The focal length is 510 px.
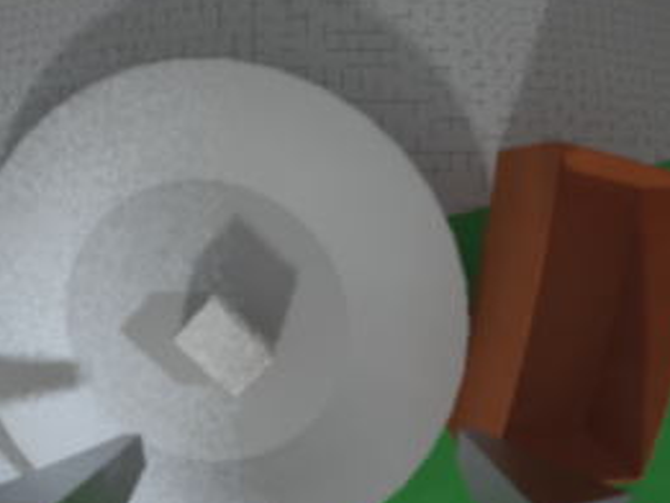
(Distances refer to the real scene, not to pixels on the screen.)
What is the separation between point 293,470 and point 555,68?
0.837 feet

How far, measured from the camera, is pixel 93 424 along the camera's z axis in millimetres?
244

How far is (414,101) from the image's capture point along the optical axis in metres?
0.239

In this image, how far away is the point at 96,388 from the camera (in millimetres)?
244

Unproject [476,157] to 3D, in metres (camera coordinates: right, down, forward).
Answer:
(0.071, -0.047, 0.244)

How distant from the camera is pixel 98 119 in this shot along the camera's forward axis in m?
0.215

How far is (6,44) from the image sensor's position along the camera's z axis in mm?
223

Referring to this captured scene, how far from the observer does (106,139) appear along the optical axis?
220 mm

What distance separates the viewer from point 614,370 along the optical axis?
0.244 m

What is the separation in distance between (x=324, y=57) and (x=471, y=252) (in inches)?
4.78

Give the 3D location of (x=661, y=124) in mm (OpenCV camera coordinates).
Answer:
(191, -72, 246)

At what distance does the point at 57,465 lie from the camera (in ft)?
0.393
